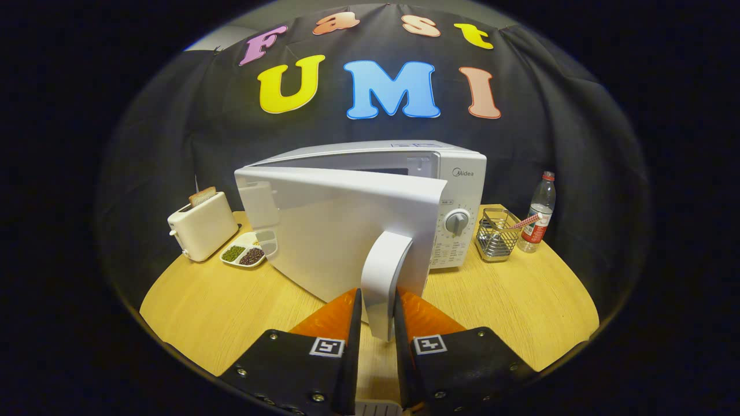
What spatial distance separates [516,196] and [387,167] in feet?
2.450

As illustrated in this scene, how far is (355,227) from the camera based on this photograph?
0.137 metres

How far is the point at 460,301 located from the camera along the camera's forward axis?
9.76 inches

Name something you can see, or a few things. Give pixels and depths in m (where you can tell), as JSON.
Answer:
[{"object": "water bottle", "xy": [539, 212]}, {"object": "toaster", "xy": [202, 228]}, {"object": "wire basket", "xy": [496, 236]}, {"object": "divided tray", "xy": [250, 249], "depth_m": 0.419}, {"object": "microwave", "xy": [451, 190], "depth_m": 0.240}, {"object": "door handle", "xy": [384, 271], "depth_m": 0.109}]

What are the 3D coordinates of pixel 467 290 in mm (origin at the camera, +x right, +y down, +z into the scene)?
(155, 144, 267)

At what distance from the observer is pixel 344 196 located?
12.9 cm

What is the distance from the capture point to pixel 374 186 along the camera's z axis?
0.380 ft

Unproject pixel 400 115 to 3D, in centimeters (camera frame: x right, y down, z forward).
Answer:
(8.9, -40.4, 57.9)

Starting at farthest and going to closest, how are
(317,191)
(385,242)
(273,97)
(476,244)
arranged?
(273,97), (476,244), (317,191), (385,242)

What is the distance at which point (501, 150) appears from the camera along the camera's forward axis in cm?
59.8

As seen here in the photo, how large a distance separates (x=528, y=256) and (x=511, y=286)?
125 mm

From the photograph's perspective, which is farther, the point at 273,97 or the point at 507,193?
the point at 507,193

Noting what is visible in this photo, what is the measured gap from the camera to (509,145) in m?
0.582

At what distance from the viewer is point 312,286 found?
245 millimetres

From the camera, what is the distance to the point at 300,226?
178mm

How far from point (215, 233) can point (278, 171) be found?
45.6 centimetres

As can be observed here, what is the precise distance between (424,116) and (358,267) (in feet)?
2.125

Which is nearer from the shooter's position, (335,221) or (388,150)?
(335,221)
